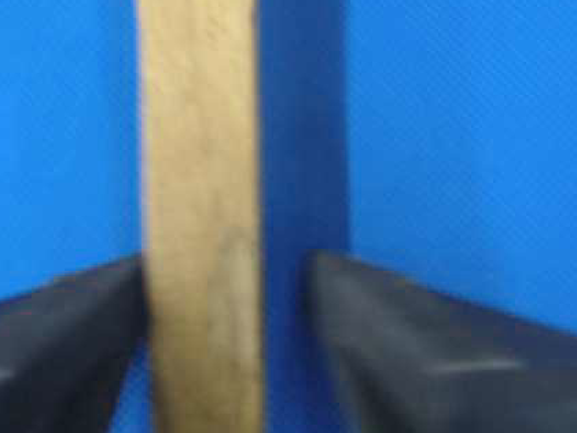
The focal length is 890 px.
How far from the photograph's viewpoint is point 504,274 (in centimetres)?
16.7

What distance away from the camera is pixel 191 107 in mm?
149

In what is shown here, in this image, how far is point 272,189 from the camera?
16.4 centimetres

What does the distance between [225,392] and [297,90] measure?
58 mm

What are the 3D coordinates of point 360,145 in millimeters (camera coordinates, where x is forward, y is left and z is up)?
(170, -14, 14)

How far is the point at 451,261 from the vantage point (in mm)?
168

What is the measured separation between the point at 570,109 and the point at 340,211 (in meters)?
0.05

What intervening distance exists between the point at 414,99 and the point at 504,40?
0.069 feet

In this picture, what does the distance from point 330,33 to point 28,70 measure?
5.9 centimetres

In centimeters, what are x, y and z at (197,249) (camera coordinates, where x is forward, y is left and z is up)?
(15.1, 1.6, -0.6)

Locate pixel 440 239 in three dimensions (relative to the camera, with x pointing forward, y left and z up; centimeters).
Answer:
(16.8, -2.8, -0.4)

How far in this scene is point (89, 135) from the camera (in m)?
0.17

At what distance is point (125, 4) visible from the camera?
0.566 feet

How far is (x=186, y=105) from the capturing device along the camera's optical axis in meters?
0.15

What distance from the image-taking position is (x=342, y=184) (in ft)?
0.55

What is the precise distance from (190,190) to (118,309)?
0.03m

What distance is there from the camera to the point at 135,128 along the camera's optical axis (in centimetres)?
16.9

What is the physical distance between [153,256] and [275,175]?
0.03 meters
